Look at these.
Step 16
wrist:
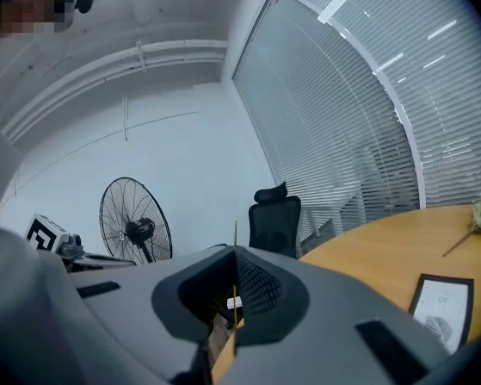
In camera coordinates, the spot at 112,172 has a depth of 38.5 inches.
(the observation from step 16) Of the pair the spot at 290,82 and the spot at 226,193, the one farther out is the spot at 226,193.
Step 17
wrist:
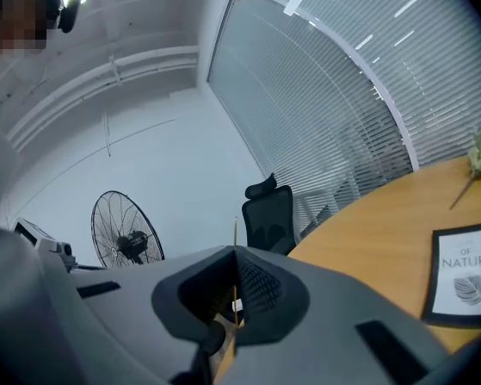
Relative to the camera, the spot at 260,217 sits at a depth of 40.7 inches.
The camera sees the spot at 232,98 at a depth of 41.4 inches.
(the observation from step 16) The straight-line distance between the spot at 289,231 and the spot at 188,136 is 51.2 inches.
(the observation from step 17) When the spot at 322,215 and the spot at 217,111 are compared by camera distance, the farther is the spot at 217,111.
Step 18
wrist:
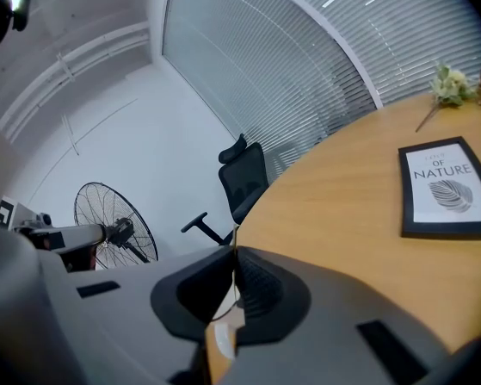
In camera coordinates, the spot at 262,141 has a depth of 38.6 inches.
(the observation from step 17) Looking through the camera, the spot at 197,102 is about 54.1 inches away.
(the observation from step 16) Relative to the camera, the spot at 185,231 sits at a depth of 45.5 inches.
